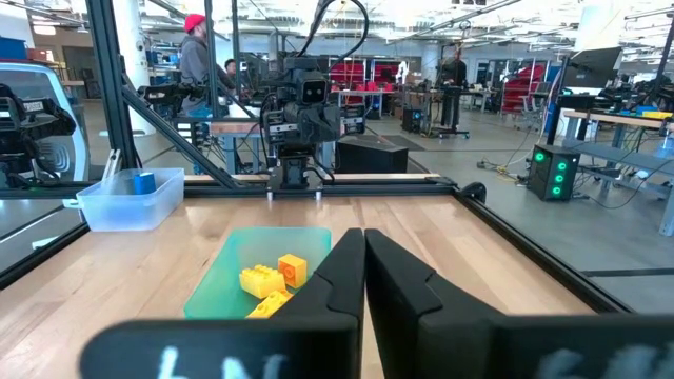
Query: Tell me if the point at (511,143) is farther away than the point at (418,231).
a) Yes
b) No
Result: a
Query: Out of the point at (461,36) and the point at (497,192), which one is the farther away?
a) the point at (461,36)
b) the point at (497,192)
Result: a
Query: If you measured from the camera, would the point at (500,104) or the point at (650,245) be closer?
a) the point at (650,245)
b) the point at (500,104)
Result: a
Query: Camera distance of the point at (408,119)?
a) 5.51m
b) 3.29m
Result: a
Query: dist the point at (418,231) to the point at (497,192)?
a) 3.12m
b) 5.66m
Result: a
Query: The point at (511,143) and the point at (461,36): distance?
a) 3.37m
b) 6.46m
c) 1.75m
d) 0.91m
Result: c
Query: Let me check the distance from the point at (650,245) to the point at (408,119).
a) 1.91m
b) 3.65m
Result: b
